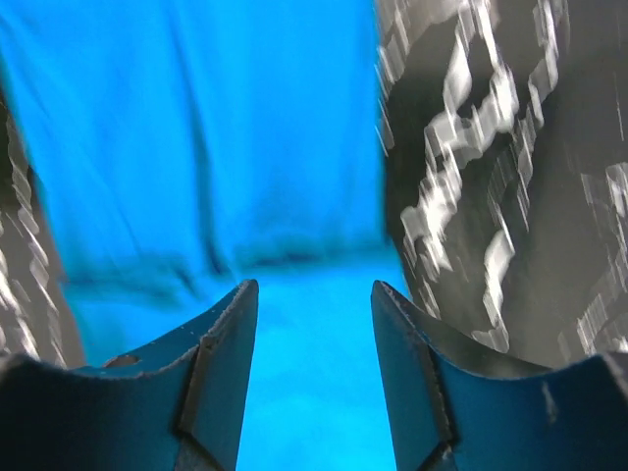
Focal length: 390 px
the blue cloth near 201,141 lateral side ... Left.
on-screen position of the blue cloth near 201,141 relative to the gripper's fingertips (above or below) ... Above.
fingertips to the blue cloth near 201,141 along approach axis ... 12 centimetres.
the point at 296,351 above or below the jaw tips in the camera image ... Below.
